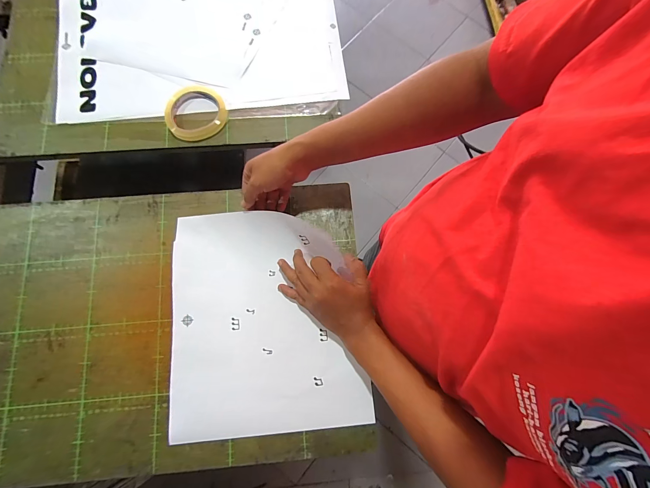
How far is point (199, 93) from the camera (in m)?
0.51
